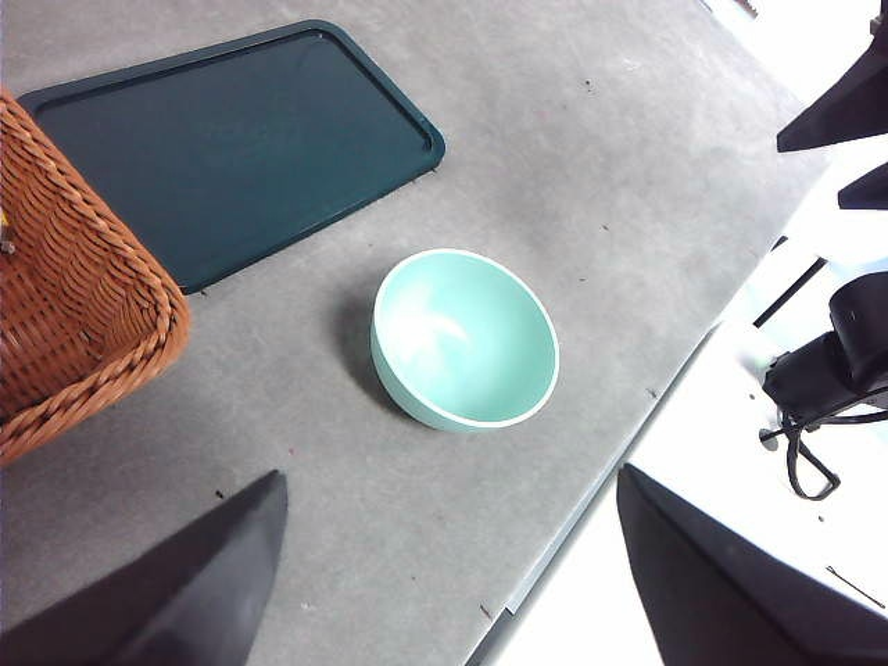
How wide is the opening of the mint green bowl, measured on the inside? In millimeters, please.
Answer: Around 114 mm.
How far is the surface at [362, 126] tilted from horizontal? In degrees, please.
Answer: Around 0 deg.
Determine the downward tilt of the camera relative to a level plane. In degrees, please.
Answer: Around 53 deg.
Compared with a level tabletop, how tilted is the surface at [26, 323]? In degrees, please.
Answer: Around 2 deg.
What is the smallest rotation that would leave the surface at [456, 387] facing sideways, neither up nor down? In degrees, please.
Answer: Around 73 deg.
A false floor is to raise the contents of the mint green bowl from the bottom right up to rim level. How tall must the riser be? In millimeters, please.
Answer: Around 56 mm.
